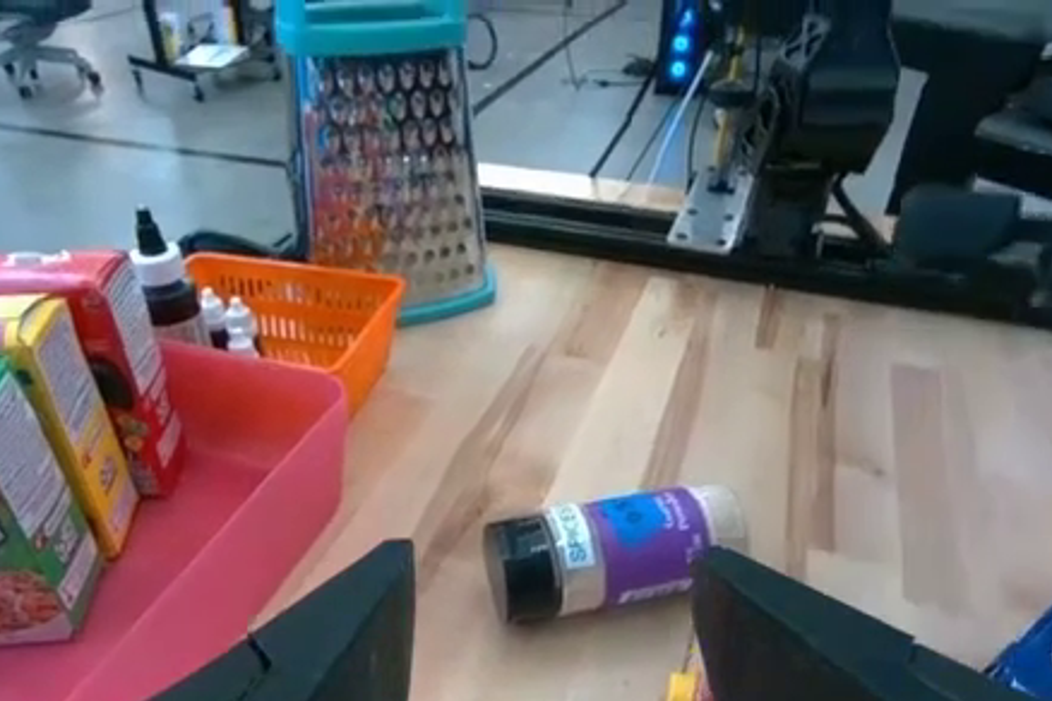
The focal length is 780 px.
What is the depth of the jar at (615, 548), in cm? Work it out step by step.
Real span ≈ 4.6 cm
Endpoints: (605, 497), (627, 603)
Span in pixels = √((627 − 605)² + (603 − 497)²) = 108 px
Distance = focal length × real span / span in pixels = 780 × 4.6 / 108 = 33.2 cm
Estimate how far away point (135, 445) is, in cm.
38.7
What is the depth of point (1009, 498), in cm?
41.0
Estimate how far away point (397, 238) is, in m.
0.531
